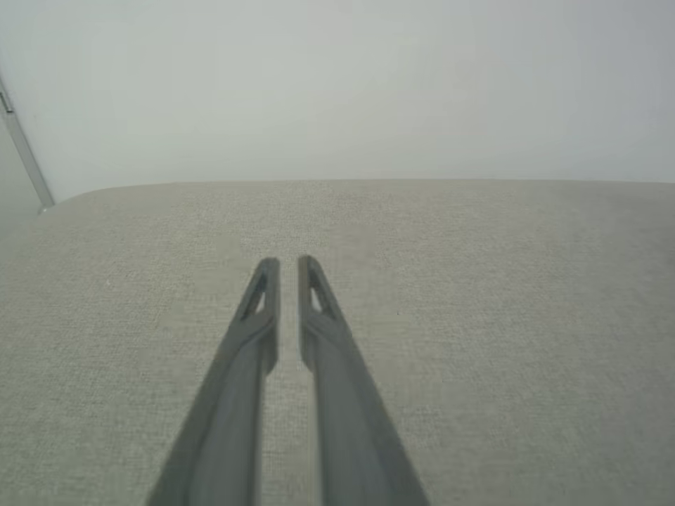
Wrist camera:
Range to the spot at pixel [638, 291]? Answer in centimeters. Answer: 29.2 cm
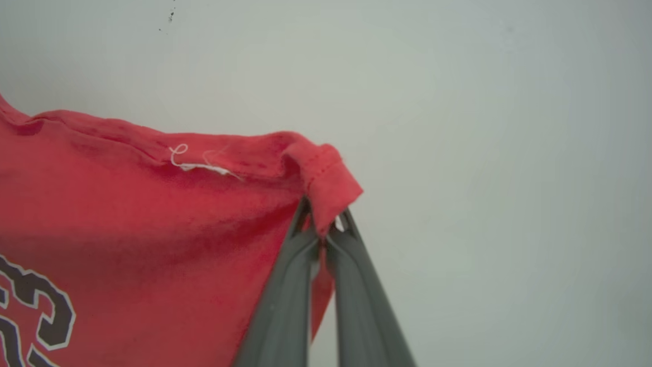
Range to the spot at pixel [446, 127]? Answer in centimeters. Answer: 36.8 cm
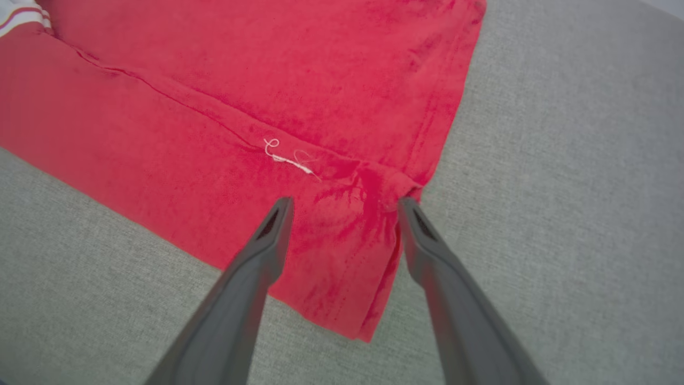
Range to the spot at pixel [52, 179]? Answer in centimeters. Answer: 15.8 cm
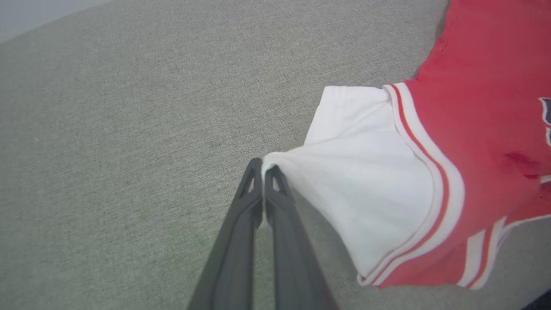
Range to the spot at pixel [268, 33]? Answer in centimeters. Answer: 21.7 cm
